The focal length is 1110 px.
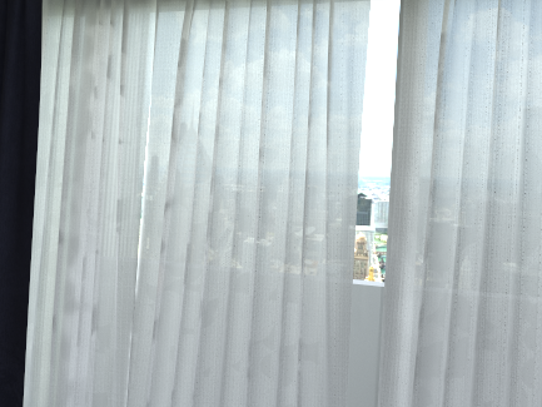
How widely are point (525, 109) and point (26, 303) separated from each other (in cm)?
258

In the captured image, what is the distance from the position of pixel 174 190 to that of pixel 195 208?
4.8 inches

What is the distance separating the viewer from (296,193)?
14.8 feet

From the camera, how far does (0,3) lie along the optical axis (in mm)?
5435

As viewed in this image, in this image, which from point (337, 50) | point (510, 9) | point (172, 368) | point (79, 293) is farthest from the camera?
point (79, 293)

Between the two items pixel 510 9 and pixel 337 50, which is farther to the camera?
pixel 337 50

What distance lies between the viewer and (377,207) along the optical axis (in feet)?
14.4

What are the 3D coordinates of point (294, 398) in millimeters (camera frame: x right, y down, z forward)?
(99, 778, 4498)

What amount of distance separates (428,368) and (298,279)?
2.33 ft

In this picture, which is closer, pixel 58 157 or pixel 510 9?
pixel 510 9

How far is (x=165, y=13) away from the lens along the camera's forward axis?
4940mm

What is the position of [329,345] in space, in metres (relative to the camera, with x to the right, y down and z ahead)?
(0.23, 0.55, 4.37)

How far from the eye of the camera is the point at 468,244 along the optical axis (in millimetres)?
4015

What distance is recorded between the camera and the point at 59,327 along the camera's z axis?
5179 mm

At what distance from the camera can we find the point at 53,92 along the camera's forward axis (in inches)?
211

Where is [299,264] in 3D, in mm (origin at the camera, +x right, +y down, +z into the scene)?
(119, 246, 4508)

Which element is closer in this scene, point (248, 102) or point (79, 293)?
point (248, 102)

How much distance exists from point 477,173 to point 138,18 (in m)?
1.85

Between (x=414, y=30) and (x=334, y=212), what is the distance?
0.79 meters

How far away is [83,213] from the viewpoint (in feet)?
17.1

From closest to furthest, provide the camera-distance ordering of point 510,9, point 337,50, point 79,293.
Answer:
point 510,9 < point 337,50 < point 79,293

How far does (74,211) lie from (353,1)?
5.59 feet

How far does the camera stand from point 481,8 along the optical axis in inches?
157
